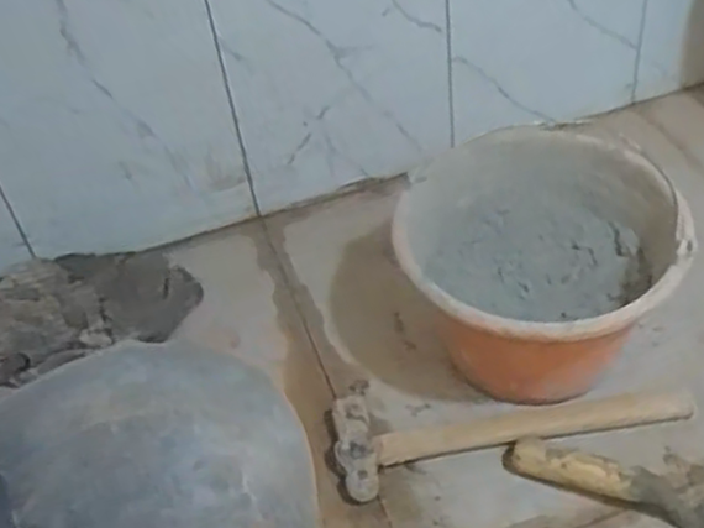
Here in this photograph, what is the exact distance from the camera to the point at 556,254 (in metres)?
0.858

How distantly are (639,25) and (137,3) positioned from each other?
600 mm

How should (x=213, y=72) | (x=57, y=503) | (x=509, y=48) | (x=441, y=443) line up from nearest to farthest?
(x=57, y=503) → (x=441, y=443) → (x=213, y=72) → (x=509, y=48)

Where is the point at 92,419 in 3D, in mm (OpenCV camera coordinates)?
(-88, 53, 302)

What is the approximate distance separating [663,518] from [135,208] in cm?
63.0

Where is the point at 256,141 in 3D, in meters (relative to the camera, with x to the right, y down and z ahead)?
(-0.108, -0.138, 1.000)

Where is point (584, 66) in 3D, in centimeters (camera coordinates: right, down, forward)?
(28.4, -24.1, 107.6)

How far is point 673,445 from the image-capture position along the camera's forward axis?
768 millimetres

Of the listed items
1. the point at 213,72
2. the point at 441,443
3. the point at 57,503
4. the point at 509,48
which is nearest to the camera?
the point at 57,503

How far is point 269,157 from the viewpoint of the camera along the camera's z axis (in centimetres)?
101.8

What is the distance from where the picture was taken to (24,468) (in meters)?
0.300

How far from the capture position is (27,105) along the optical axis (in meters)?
0.879

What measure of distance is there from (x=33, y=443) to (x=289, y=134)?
0.731 metres

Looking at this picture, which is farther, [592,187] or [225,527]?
[592,187]

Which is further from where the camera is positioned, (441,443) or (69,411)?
(441,443)

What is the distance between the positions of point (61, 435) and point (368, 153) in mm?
782

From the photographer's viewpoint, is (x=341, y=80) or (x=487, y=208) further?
(x=341, y=80)

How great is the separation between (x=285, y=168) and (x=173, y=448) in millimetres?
758

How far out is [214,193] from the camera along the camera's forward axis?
1014 mm

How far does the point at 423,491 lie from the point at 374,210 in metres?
0.383

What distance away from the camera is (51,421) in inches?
12.12

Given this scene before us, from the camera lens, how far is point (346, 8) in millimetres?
925

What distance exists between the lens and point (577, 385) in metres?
0.817
